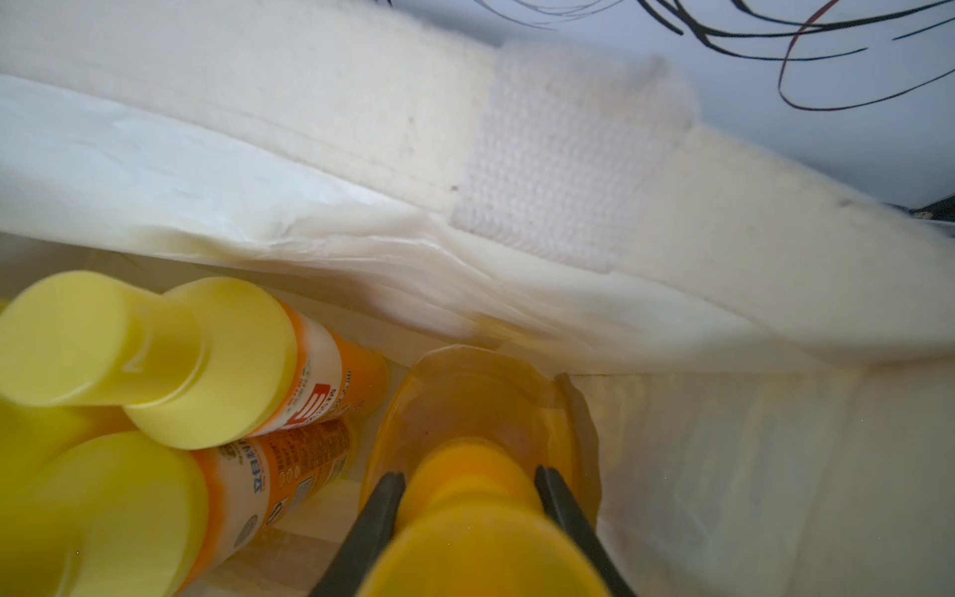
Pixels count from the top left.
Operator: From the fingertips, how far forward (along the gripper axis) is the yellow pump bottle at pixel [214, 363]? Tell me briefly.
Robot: Close to 16 mm.
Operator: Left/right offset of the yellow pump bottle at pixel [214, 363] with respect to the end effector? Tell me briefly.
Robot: Something like 75 mm left.
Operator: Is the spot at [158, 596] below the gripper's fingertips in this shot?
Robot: Yes.
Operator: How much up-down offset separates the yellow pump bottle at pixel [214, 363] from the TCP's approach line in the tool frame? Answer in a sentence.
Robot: Moving 28 mm up aligns it.
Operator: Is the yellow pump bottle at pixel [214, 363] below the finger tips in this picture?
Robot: No.
